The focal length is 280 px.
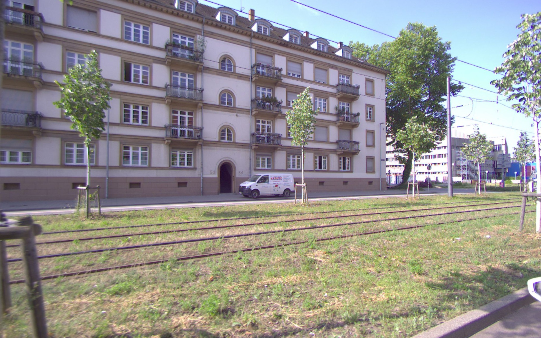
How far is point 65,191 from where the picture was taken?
64.4 feet

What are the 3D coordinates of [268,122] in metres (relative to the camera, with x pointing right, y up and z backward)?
(-0.37, 4.72, -28.14)

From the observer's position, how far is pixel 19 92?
18.6 m

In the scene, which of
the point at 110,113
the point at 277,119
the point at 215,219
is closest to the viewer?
the point at 215,219

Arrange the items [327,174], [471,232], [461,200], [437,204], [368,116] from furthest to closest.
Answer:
1. [368,116]
2. [327,174]
3. [461,200]
4. [437,204]
5. [471,232]

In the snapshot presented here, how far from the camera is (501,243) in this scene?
234 inches

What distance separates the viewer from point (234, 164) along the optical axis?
2589 centimetres

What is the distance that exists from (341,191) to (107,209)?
71.8 feet

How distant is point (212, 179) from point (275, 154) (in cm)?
697

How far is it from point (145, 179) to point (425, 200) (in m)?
20.4

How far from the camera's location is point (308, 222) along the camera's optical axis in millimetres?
9035

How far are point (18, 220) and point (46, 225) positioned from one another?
117cm

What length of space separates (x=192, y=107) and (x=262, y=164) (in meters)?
8.57

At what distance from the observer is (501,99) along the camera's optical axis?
25.2ft

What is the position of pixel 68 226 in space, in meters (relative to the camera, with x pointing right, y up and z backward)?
(-6.29, -1.62, -8.53)

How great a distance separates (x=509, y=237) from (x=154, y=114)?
22.9 meters

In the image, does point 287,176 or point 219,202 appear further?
point 287,176

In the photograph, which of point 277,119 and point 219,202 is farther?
point 277,119

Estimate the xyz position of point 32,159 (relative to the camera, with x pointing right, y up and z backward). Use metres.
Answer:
(-16.19, 0.73, -18.72)

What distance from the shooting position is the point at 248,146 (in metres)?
26.7

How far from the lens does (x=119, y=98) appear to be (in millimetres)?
21436

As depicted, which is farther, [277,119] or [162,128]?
[277,119]

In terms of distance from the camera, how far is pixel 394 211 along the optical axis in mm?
12339
